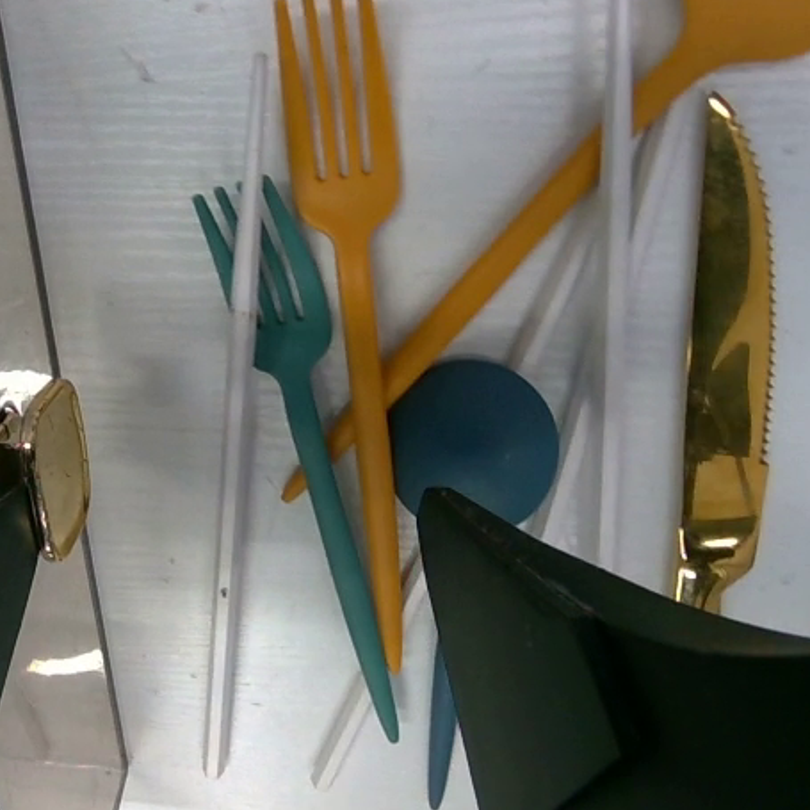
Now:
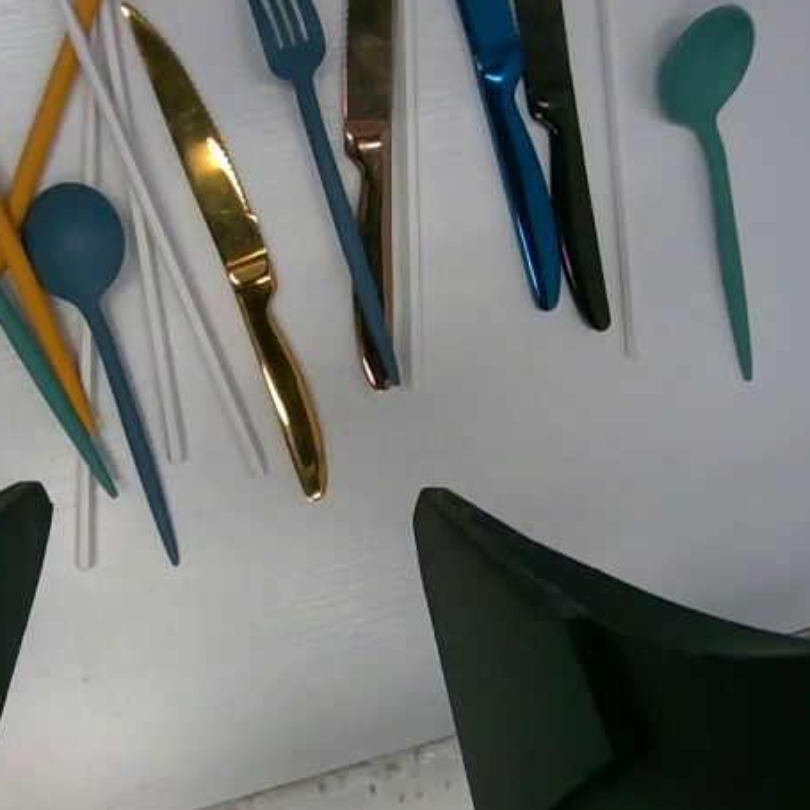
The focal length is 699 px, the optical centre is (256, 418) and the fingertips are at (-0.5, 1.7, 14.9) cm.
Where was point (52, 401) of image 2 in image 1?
[350, 611]
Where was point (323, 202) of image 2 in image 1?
out of view
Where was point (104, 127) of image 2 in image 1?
[585, 289]
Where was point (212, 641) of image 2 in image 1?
out of view
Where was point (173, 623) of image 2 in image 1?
out of view
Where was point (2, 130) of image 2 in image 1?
[418, 263]
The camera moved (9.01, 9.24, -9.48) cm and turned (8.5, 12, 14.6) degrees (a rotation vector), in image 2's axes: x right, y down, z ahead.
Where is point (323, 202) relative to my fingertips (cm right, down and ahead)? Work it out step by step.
Same point in image 1: out of view, so can't triangulate
Depth by eye ~ 28.8 cm
Right of the camera = (x - centre x) * depth / focal length = (323 - 256) * 28.8 / 699 = 2.8 cm
Down from the camera = (y - centre y) * depth / focal length = (202 - 418) * 28.8 / 699 = -8.9 cm
Offset = (right, down, depth) - fingertips = (2.8, -8.9, 28.8) - (-0.5, 1.7, 14.9) = (3.3, -10.6, 13.9) cm
Between the fingers? no
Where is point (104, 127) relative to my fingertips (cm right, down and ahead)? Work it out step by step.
Same point in image 1: (585, 289)
Lens distortion: small
Corrected for the turn = (585, 289) rotated by (-8.5, -12, -14.6) degrees = (390, 344)
Shift in x = 390 - 104 = 286 px
Pixels from centre = 390 - 256 = 134 px
Depth = (focal length * move right - pixels from centre * move ahead) / shift = (699 * 9.01 - 134 * (-9.48)) / 286 = (6297.99 - (-1270.32)) / 286 = 7568.31 / 286 = 26.5 cm
Right of the camera = (x - centre x) * depth / focal length = (104 - 256) * 26.5 / 699 = -5.8 cm
Down from the camera = (y - centre y) * depth / focal length = (127 - 418) * 26.5 / 699 = -11.0 cm
Offset = (right, down, depth) - fingertips = (-5.8, -11.0, 26.5) - (-0.5, 1.7, 14.9) = (-5.3, -12.7, 11.6) cm
Between the fingers? no
